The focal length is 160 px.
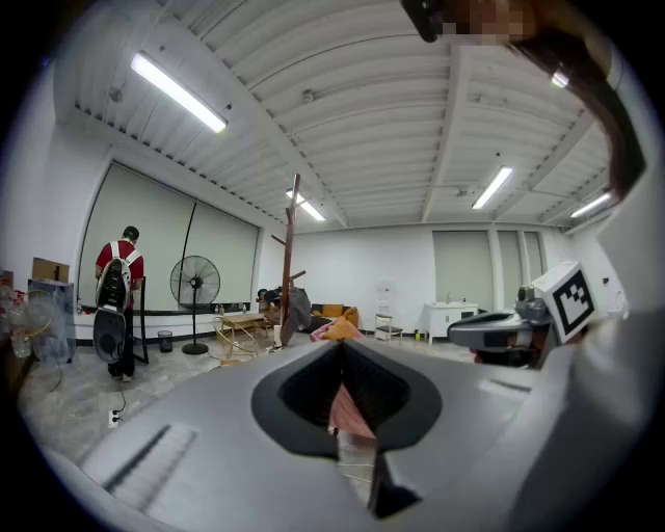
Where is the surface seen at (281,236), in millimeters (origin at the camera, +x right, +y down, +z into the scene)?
(-1557, -759, 4290)

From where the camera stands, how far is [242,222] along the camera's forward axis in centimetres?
333.8

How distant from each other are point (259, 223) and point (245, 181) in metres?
1.294

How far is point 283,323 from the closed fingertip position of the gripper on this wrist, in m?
0.633

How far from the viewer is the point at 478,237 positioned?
2.911 m

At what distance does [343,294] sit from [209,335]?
2942mm

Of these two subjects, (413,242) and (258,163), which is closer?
(258,163)

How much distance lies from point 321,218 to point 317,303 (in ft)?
6.884

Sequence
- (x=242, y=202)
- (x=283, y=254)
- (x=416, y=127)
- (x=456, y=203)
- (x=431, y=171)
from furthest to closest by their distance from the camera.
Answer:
(x=283, y=254), (x=242, y=202), (x=456, y=203), (x=431, y=171), (x=416, y=127)

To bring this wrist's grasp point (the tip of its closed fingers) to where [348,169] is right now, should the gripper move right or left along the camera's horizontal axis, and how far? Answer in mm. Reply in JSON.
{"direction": "right", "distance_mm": 190}

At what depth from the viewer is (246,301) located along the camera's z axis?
135.21 inches

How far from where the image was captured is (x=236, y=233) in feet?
10.493

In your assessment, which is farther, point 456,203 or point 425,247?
point 425,247

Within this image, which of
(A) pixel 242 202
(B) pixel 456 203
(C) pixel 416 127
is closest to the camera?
(C) pixel 416 127

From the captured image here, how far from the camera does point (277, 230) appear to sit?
418.2cm

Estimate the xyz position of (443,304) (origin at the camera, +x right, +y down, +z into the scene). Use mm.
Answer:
(2149, 844, 2713)

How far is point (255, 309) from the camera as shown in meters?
3.455

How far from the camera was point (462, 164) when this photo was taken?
1650 mm

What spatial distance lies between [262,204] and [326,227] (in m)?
1.710

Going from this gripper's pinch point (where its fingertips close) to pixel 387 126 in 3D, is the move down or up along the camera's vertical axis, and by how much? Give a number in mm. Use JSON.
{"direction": "up", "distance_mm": 1599}

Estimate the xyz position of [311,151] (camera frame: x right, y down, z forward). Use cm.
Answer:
(-32.9, -150.8, 183.1)

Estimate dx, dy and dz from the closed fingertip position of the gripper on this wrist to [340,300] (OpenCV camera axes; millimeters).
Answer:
(104, 862, 3583)

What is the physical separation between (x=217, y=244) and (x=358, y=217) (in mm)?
3273

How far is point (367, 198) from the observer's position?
2.952m

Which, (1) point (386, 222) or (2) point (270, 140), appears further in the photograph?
(1) point (386, 222)

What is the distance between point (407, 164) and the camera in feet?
6.348

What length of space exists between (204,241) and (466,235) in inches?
222.60
